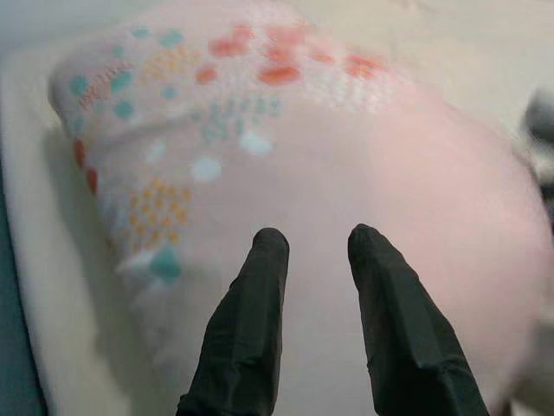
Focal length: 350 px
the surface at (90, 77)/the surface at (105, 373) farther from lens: The surface at (90, 77).
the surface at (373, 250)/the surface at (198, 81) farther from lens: The surface at (198, 81).
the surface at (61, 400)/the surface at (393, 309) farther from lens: The surface at (61, 400).
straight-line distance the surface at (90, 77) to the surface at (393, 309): 40 centimetres.
